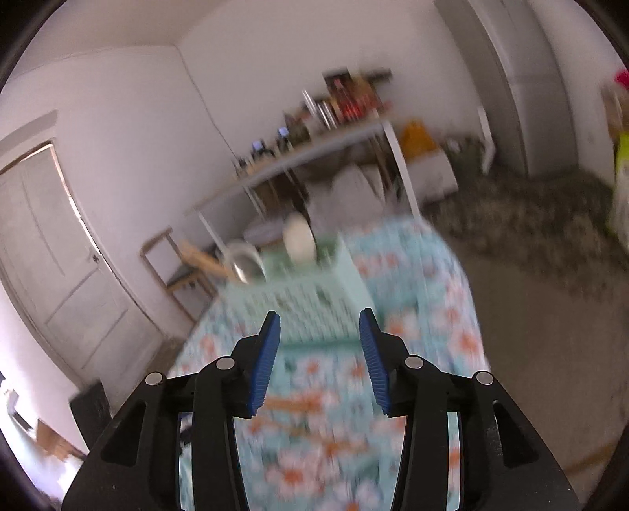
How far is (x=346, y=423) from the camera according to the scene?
0.208 meters

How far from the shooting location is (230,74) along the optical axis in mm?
1765

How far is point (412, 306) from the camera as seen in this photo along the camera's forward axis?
0.299 m

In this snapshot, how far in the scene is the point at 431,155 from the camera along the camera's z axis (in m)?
1.442

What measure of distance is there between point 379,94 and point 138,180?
2.012 meters

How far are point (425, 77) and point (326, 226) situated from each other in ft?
4.969

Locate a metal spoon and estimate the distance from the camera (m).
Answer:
(246,267), 0.287 m

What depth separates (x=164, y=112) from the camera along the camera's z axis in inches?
62.56

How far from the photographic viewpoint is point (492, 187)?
1355 mm

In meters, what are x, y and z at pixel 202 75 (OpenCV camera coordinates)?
(-1.273, -1.968, 1.801)

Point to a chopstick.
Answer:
[205,258]

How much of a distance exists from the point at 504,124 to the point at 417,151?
769 millimetres

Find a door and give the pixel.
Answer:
(51, 252)

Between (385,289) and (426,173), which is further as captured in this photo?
(426,173)

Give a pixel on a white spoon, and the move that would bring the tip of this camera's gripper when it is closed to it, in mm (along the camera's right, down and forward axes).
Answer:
(299, 240), offset (-25, -57, 140)

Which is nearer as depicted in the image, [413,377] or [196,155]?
[413,377]

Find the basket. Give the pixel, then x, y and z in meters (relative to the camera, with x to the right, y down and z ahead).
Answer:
(299, 303), at (-0.026, 0.052, 0.280)

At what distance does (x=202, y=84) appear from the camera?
6.143 ft

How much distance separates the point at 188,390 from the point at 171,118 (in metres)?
2.495

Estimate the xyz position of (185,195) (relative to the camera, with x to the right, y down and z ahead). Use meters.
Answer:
(-1.148, -0.532, 1.766)

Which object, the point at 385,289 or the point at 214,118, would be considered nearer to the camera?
the point at 385,289

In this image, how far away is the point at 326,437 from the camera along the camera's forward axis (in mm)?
201
